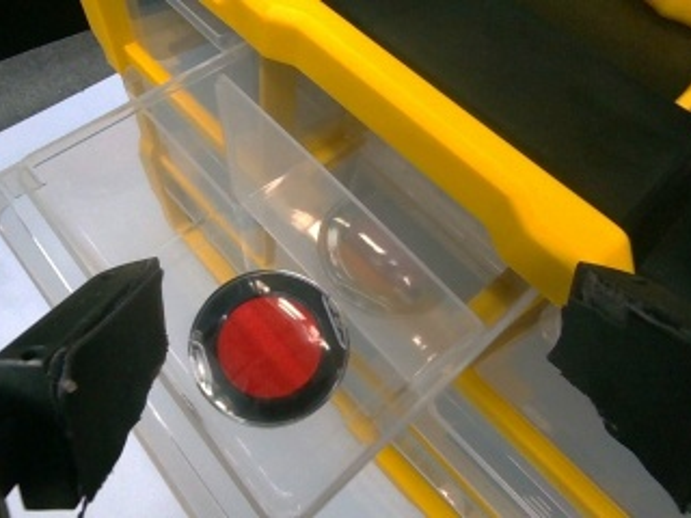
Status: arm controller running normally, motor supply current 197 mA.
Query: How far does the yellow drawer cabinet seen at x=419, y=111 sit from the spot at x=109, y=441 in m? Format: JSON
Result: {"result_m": 0.10}
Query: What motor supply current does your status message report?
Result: The motor supply current is reported as 197 mA.
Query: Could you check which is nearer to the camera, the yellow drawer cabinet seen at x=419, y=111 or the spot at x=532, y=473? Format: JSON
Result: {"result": "yellow drawer cabinet seen at x=419, y=111"}
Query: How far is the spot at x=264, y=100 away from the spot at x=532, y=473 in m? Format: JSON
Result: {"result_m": 0.18}
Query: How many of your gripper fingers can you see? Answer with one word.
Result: Two
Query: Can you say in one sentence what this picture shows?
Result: It shows an open transparent drawer of a yellow-framed organizer with a round red and black object in it, seen between two black gripper fingers.
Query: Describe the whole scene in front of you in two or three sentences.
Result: A clear plastic drawer is pulled out of a yellow and black organizer that sits on a white surface. A round object with a red center and a dark rim is in the drawer, between my two black gripper fingers. A clear divider splits the drawer, and more clear drawers can be seen in the organizer.
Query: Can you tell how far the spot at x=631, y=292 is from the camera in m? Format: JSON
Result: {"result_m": 0.08}
